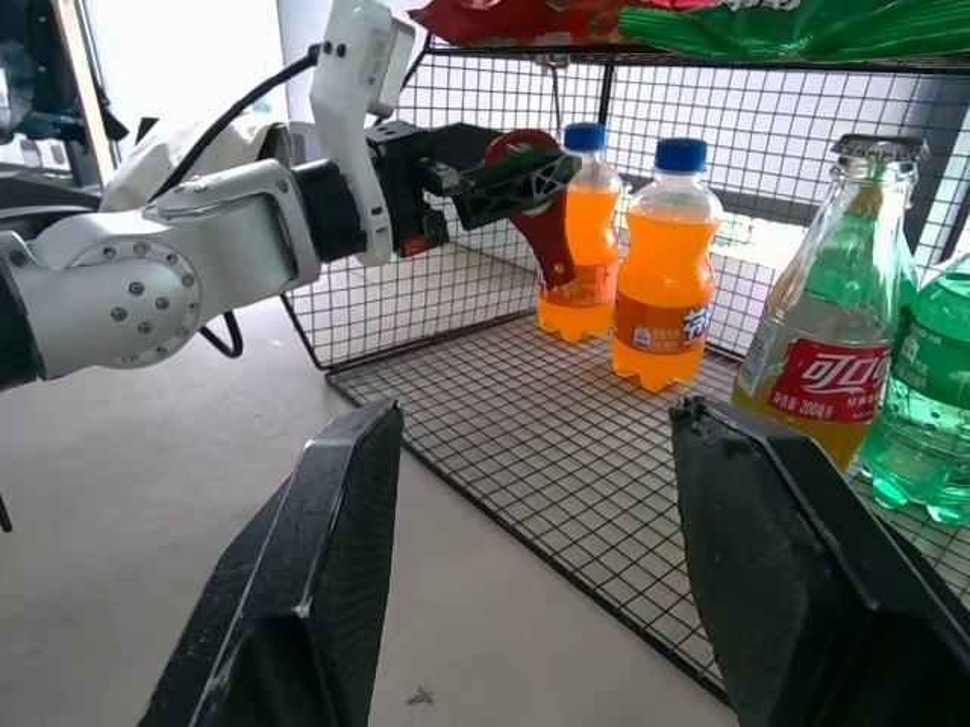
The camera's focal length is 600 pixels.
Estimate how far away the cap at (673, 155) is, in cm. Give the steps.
Physical size: about 2.9 cm
Endpoints: (655, 155), (705, 155)
Apparent size = 705 - 655 = 50 px
Depth = focal length * physical size / apparent size = 600 * 2.9 / 50 = 34.8 cm
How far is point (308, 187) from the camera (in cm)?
26.8
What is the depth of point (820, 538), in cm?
6.2
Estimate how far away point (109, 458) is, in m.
0.336
